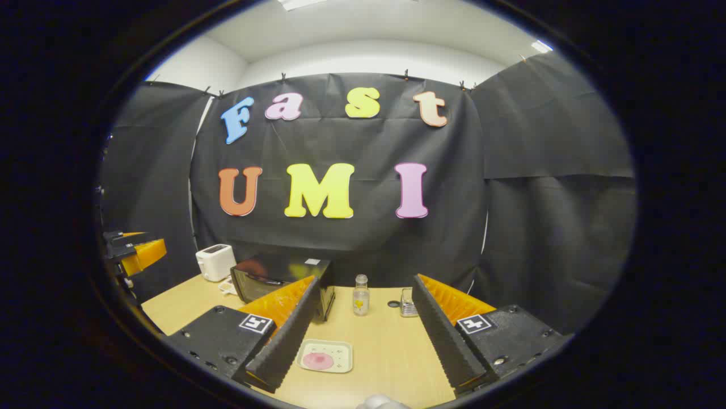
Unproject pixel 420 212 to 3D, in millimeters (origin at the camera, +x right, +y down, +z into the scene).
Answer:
(272, 18, 860)

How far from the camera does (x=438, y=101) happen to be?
34.15 inches

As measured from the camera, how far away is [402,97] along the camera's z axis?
87.9cm

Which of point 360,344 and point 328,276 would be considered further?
point 328,276

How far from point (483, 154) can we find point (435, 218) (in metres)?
0.535

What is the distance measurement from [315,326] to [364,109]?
117.3 cm

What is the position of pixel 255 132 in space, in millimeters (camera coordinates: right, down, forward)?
(-652, -518, 856)

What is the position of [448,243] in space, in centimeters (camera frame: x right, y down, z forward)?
(43.6, 20.3, 85.8)

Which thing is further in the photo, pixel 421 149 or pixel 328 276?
pixel 421 149

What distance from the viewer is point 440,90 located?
0.869 meters

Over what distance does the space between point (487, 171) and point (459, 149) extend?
20.9cm

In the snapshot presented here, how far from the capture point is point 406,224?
86.9cm

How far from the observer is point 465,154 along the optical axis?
0.841m

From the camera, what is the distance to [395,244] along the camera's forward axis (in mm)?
875

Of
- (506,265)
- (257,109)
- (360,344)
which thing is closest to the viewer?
(360,344)

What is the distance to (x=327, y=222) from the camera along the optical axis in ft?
2.882

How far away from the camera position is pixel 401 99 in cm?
87.9

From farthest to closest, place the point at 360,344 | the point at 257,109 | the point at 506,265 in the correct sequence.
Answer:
the point at 257,109 > the point at 506,265 > the point at 360,344

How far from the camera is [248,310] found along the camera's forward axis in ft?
0.247

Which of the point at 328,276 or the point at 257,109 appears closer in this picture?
the point at 328,276

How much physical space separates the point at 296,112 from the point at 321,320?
1.153 metres

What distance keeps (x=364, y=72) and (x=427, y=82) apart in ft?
1.394

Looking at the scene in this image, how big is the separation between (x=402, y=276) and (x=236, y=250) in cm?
97.5
